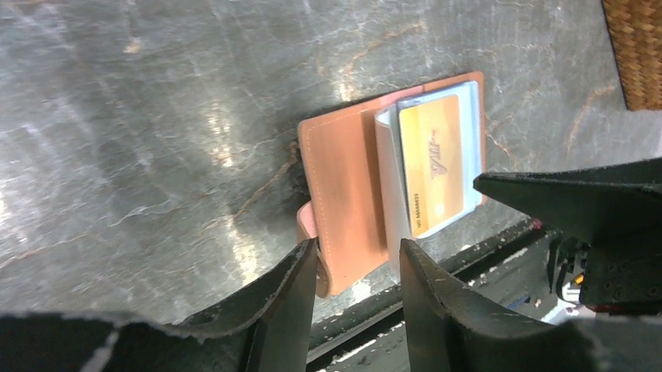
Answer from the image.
Which side edge of the image is the woven tray at 660,29 not close to, right or left? left
Would nudging the camera leftward bring the woven tray at 660,29 closer to the middle of the view? no
